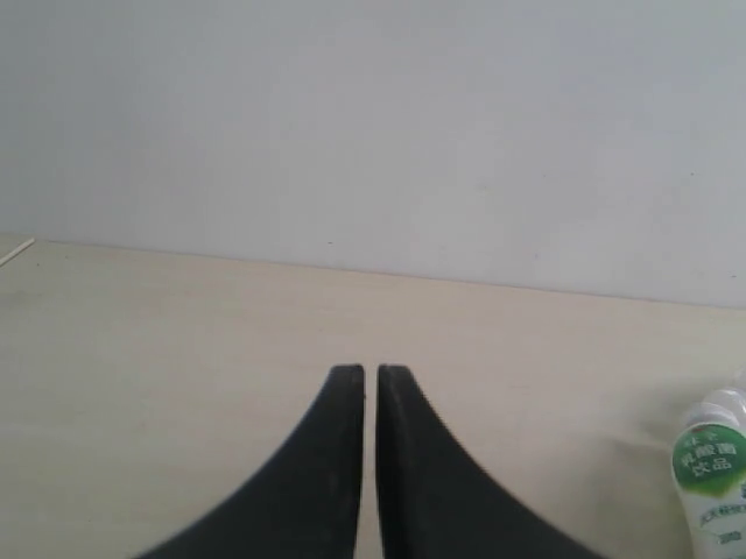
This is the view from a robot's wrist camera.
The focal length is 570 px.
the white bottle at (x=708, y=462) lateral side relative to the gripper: right
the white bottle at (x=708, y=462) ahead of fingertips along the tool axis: 197 mm
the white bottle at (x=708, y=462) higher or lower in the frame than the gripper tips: lower
